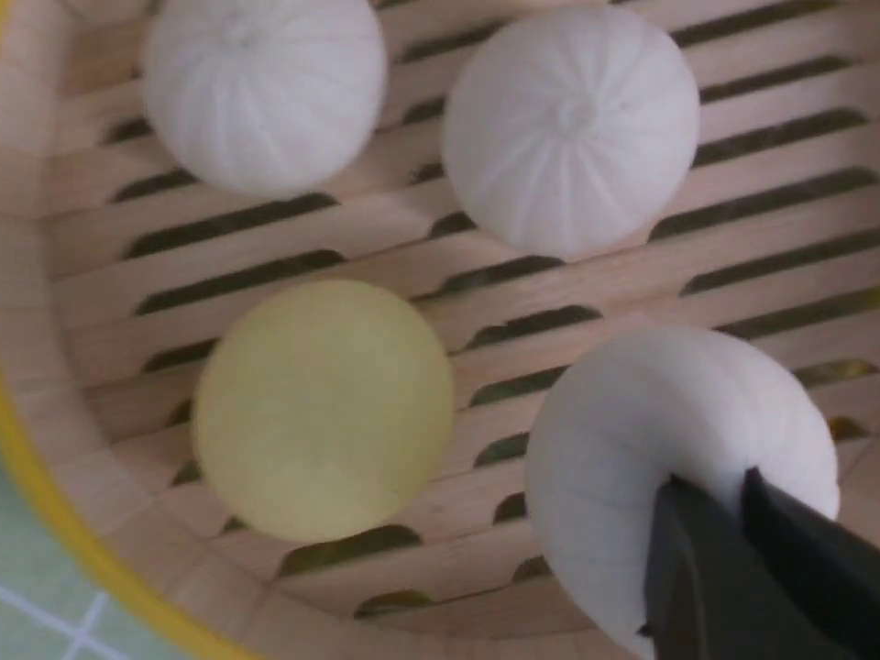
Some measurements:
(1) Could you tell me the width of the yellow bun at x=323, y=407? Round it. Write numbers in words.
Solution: Six centimetres
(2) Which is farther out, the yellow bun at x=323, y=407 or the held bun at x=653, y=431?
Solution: The yellow bun
